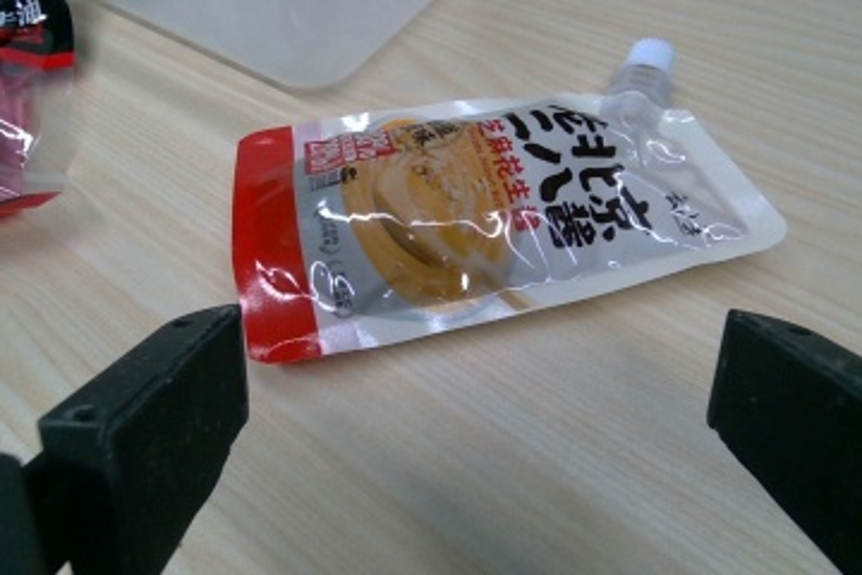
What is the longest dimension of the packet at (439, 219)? approximately 16.5 cm
